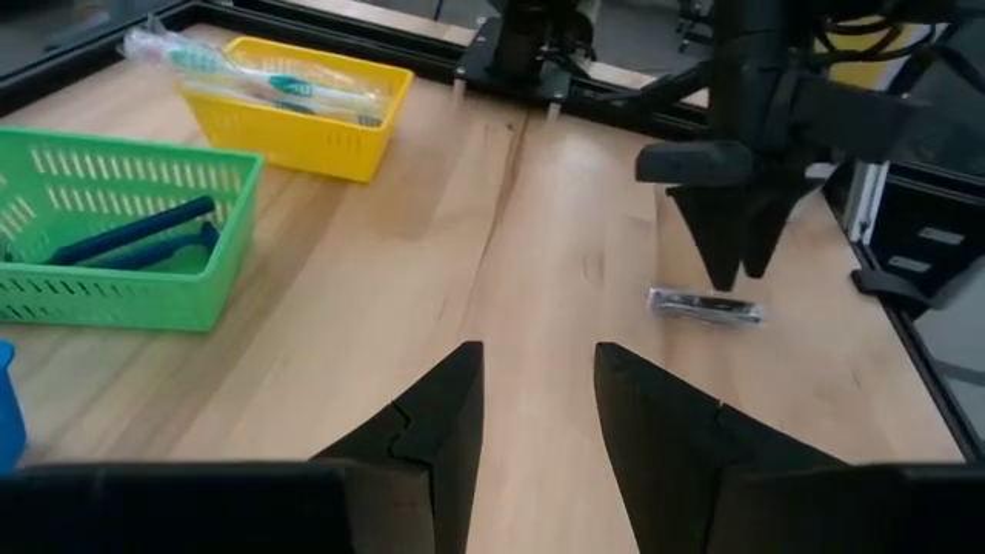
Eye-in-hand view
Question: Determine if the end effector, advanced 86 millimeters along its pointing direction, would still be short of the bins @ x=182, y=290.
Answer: yes

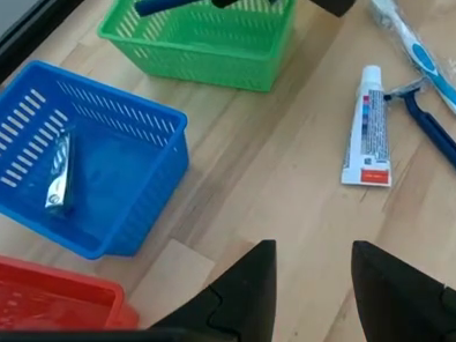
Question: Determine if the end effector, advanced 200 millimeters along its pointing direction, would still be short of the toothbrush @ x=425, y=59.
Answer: yes

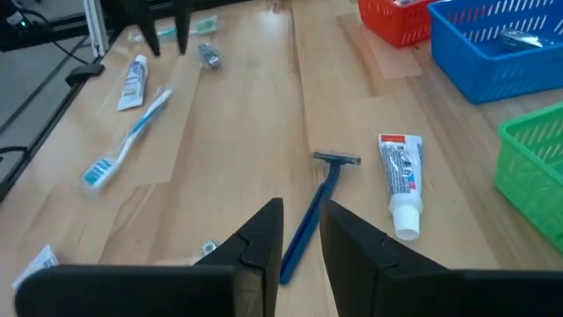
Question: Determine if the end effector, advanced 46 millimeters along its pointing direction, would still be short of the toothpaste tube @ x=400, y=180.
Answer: yes

